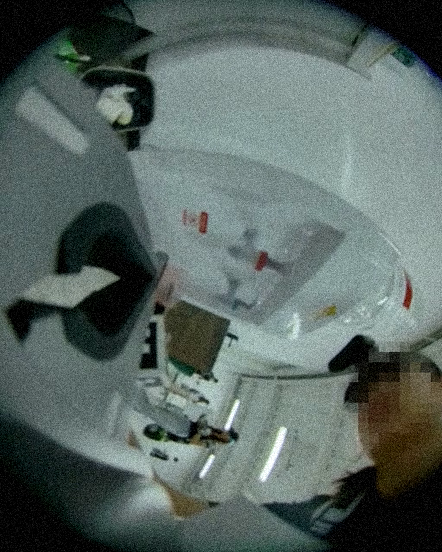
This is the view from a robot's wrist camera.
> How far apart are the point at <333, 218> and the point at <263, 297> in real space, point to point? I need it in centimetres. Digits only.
19.1
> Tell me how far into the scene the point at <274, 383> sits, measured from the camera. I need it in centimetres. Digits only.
275.8
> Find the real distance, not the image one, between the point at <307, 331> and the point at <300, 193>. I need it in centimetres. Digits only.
25.8
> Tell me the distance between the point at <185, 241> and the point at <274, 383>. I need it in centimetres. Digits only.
413.4
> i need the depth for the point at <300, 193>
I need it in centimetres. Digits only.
9.6
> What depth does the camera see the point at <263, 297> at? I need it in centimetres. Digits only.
25.9
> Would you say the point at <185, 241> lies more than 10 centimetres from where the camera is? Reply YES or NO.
YES
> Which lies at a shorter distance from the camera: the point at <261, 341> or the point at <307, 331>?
point at <307, 331>
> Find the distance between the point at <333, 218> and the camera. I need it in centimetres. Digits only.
9.7
